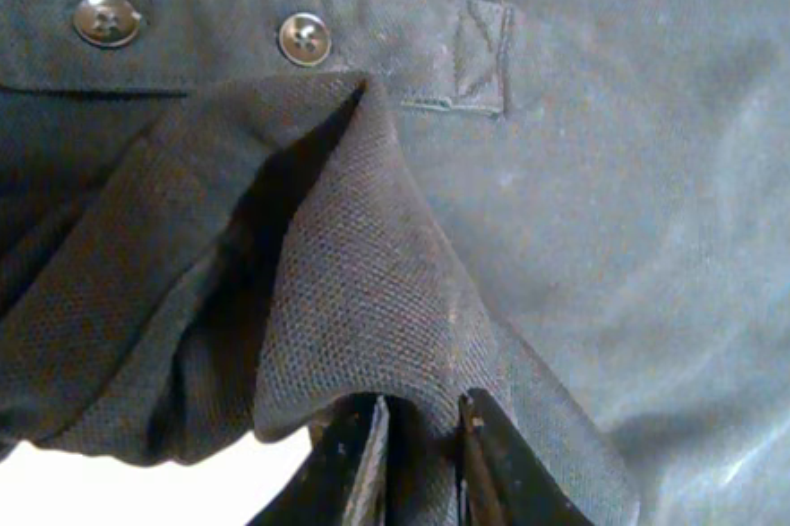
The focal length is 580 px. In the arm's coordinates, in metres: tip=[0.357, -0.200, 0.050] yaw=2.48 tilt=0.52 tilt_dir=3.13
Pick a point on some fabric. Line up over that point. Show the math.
Fabric: at (679, 61)
Where the gripper would land: (423, 411)
Gap right in the picture ≈ 0.112 m
Gap up in the picture ≈ 0.067 m
Picture right, in the arm's axes = (cos(yaw), sin(yaw)) = (cos(2.48), sin(2.48)) = (-0.789, 0.614)
Picture up, in the arm's axes = (-sin(yaw), cos(yaw)) = (-0.614, -0.789)
Move = gap right × picture right + gap up × picture up = 0.112 × (-0.789, 0.614) + 0.067 × (-0.614, -0.789) = (-0.130, 0.016) m
Goal = tip + move = (0.357, -0.200) + (-0.130, 0.016) = (0.227, -0.184) m
Distance to move = √((-0.130)² + 0.016²) = 0.131 m
Lined up before the move (within 0.02 m)? 0.131 ≥ 0.02, so no
